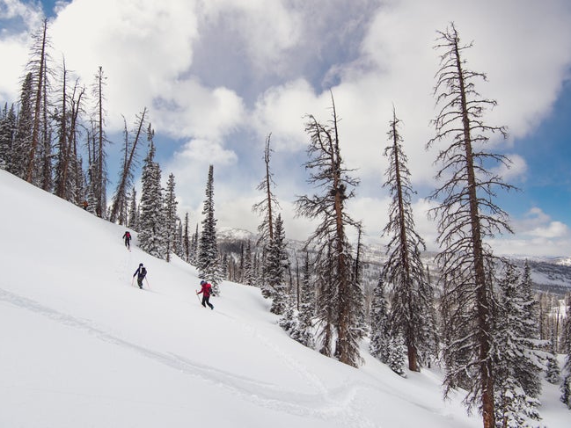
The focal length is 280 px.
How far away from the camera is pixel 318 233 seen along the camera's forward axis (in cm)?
1552

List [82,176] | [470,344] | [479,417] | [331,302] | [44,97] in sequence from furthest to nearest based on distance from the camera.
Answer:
[82,176] → [44,97] → [479,417] → [331,302] → [470,344]

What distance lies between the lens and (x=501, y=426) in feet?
39.8

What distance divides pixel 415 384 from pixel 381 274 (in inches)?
364

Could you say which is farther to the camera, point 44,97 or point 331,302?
point 44,97

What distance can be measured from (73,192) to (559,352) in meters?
119

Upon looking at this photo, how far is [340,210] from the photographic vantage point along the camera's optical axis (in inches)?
600

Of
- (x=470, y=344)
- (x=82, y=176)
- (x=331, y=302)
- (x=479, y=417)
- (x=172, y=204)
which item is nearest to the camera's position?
(x=470, y=344)

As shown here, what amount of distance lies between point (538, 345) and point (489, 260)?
770 inches

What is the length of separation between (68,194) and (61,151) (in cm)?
1488

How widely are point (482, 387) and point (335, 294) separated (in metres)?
6.74

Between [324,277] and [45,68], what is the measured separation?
106 feet

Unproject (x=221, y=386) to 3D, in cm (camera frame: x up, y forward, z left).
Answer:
(-435, 716, 161)

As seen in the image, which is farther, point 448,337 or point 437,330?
point 437,330

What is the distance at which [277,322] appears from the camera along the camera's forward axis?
26.4 metres

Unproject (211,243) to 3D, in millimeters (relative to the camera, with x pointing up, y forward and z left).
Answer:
(-3270, 30885, 7983)

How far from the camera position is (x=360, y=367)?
1805 cm

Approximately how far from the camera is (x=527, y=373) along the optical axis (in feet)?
74.5

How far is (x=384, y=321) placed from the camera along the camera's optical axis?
117 feet

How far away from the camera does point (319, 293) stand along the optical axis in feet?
52.6

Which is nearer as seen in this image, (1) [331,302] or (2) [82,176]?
(1) [331,302]

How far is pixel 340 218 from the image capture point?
49.7 ft

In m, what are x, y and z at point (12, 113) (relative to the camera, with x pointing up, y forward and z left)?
(14.58, 41.97, 39.66)
